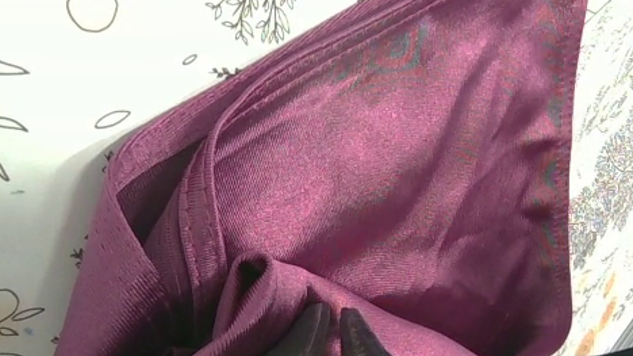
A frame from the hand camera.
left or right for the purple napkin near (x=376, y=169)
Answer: right
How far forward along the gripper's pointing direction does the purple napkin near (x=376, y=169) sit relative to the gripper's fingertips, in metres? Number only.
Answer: 0.037
